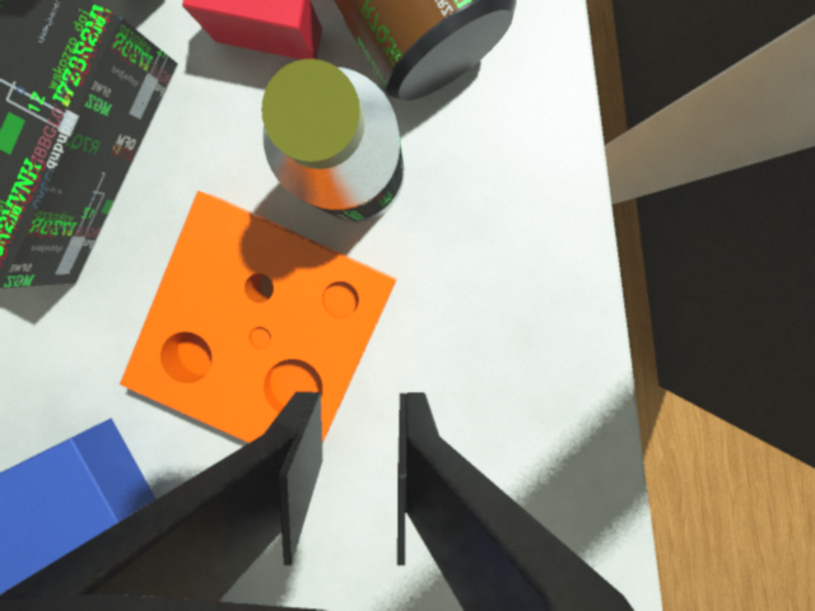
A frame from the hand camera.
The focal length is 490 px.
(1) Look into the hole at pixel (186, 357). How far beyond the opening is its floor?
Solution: About 1.8 cm
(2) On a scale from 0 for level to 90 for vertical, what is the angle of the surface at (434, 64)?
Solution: About 90 degrees
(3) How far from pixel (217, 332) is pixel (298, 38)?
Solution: About 14.3 cm
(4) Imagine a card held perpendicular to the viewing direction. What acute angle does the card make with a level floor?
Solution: About 5 degrees
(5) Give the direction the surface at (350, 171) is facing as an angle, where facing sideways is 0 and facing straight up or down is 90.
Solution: About 30 degrees
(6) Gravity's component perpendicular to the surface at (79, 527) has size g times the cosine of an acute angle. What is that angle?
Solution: About 0 degrees
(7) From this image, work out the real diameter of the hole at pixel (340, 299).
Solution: About 1.8 cm
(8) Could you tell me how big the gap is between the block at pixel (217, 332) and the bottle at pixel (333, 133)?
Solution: About 1.6 cm
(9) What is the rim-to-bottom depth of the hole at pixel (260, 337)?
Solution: About 0.3 cm
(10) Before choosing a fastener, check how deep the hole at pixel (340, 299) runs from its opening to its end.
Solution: About 0.6 cm
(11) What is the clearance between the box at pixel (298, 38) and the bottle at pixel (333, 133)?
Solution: About 3.3 cm
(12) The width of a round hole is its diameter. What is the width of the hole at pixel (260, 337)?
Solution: About 1.1 cm
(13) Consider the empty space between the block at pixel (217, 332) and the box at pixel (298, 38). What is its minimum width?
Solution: About 7.6 cm
